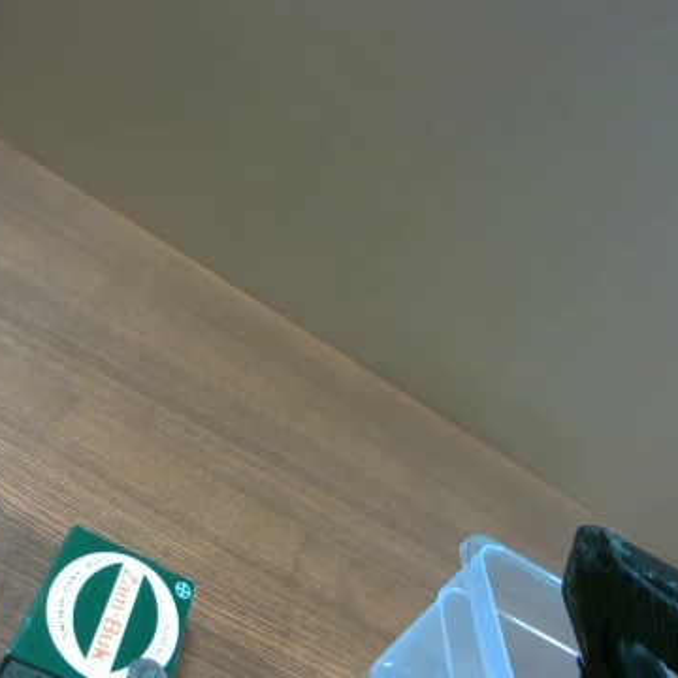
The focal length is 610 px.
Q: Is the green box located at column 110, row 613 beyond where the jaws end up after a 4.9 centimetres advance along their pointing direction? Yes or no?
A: Yes
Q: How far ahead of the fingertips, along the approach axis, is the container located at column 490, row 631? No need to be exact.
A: ~10 centimetres
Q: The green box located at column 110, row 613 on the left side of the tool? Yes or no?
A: Yes
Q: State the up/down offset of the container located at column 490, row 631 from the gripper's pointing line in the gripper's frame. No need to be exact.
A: Down: 14 centimetres
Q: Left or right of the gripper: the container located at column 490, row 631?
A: Right
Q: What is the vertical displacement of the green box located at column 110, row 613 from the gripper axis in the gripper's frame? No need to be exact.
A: Down: 13 centimetres
